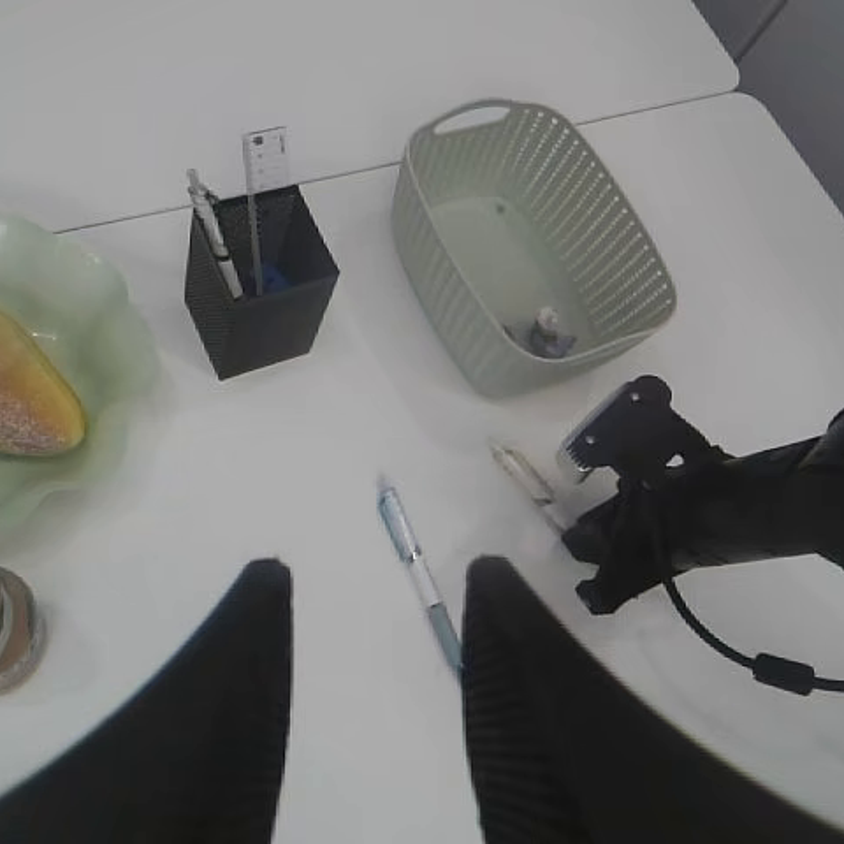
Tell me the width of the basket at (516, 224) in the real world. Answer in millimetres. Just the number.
177

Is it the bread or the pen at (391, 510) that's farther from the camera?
pen

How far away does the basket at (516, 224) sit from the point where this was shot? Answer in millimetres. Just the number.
747

